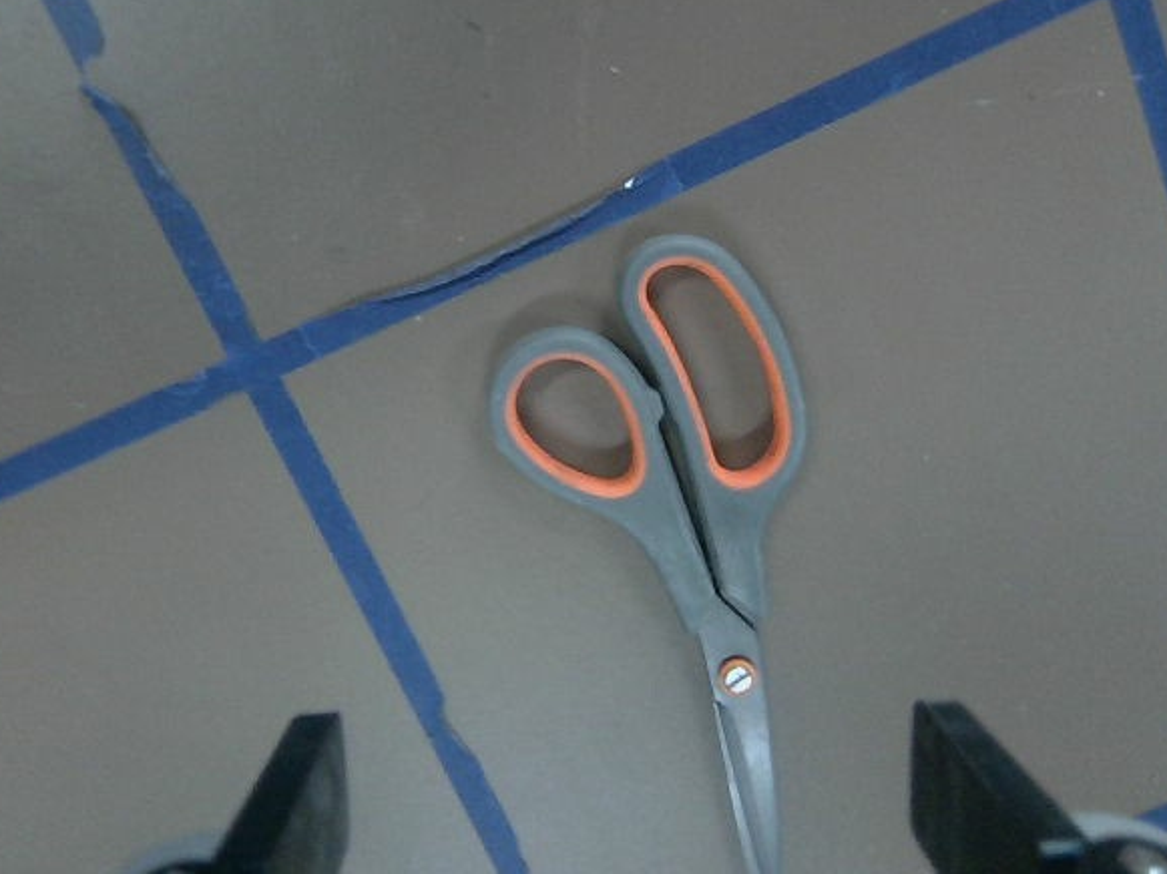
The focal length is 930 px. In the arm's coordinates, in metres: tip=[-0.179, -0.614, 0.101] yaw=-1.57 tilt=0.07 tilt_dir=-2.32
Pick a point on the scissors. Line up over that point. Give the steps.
Scissors: at (679, 497)
Where the gripper would land: (579, 551)
Error right in the picture ≈ 0.027 m
Error up in the picture ≈ 0.017 m
Picture right, in the arm's axes = (cos(yaw), sin(yaw)) = (cos(-1.57), sin(-1.57)) = (0.001, -1.000)
Picture up, in the arm's axes = (-sin(yaw), cos(yaw)) = (1.000, 0.001)
Move = error right × picture right + error up × picture up = 0.027 × (0.001, -1.000) + 0.017 × (1.000, 0.001) = (0.017, -0.027) m
Target = tip + move = (-0.179, -0.614) + (0.017, -0.027) = (-0.162, -0.641) m
Distance to move = √(0.017² + (-0.027)²) = 0.032 m
Already lined up (within 0.02 m)? 0.032 ≥ 0.02, so no
